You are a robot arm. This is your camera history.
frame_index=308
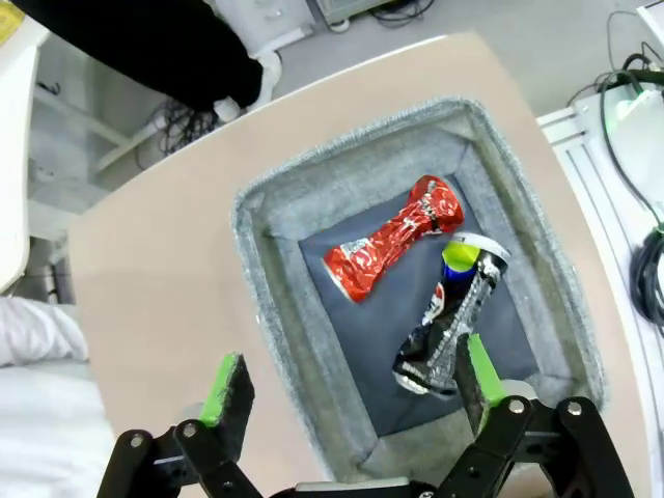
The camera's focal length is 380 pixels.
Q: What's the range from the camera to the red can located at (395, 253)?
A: About 30.3cm.
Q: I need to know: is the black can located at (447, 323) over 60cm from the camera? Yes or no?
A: no
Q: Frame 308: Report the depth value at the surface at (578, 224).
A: The depth is 30.6cm.
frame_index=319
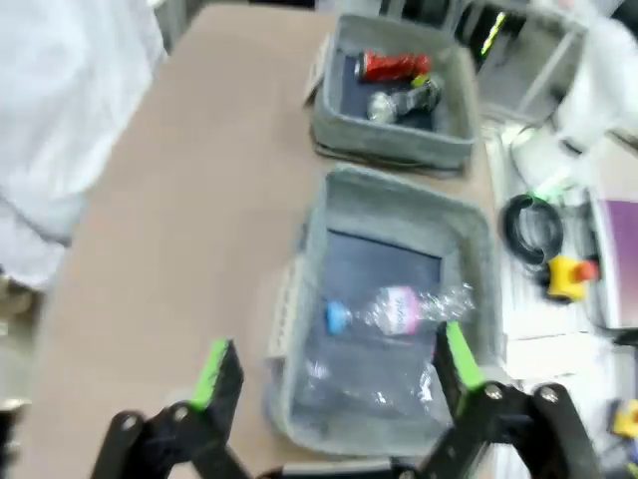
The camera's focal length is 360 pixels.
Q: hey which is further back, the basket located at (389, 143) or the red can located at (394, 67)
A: Looks like the red can.
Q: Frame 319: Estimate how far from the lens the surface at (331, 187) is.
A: The camera is 40.4cm from the surface at (331, 187).
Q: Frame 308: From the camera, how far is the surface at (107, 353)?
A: 39.0cm, roughly.
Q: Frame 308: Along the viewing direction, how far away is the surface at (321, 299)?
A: Roughly 33.9cm from the viewpoint.
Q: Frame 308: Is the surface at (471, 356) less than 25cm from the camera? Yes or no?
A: yes
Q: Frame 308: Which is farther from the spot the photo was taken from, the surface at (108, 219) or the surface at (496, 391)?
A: The surface at (108, 219) is deeper.
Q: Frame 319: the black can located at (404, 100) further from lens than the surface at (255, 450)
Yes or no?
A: yes
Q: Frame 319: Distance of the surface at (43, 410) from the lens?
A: Close to 30.6cm.
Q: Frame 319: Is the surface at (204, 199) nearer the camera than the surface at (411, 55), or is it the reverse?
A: The surface at (204, 199) sits closer.
